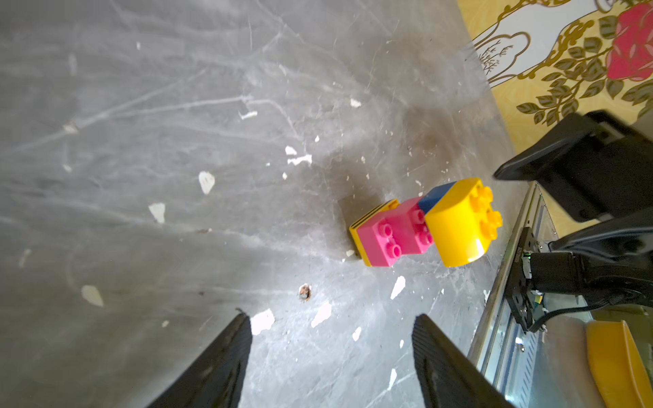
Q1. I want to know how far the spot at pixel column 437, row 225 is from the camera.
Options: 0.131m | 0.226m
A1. 0.131m

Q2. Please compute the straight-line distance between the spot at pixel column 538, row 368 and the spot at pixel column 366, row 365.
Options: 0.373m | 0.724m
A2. 0.373m

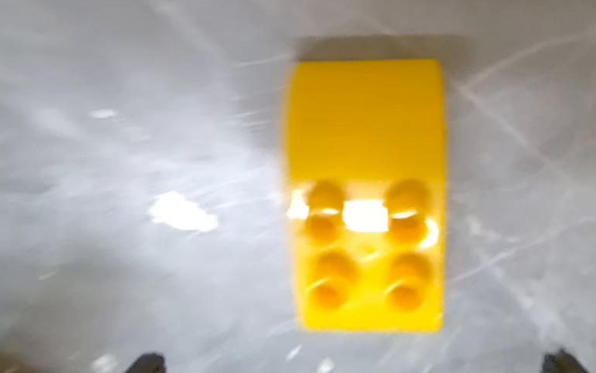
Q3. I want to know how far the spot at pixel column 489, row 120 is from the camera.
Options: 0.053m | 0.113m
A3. 0.113m

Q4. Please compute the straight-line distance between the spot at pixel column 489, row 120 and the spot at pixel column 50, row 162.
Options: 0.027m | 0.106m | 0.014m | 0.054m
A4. 0.106m

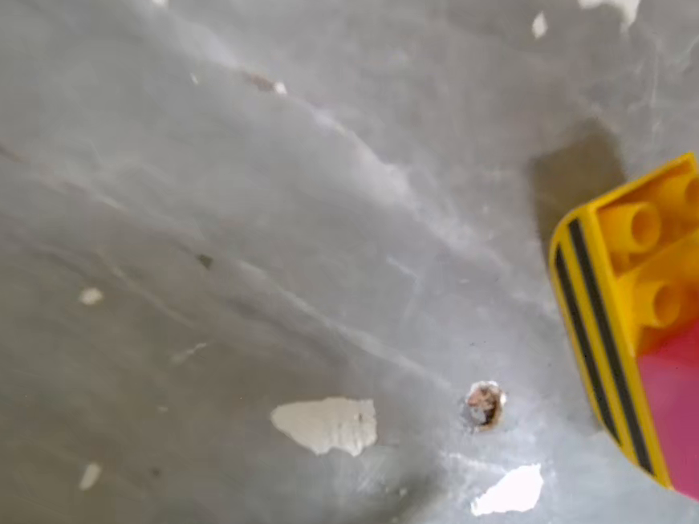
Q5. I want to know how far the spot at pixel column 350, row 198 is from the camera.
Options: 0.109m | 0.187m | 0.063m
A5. 0.109m

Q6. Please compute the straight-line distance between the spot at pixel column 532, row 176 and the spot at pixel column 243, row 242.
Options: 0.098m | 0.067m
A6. 0.067m

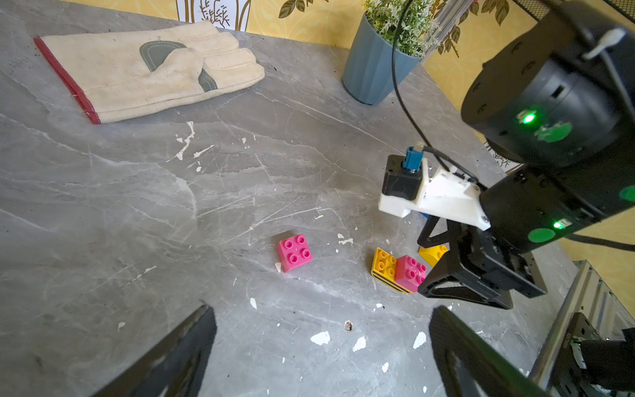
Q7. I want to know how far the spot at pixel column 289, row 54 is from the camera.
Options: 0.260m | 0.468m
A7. 0.468m

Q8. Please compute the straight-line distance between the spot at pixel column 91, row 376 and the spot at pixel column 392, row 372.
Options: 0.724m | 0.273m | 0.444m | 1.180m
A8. 0.273m

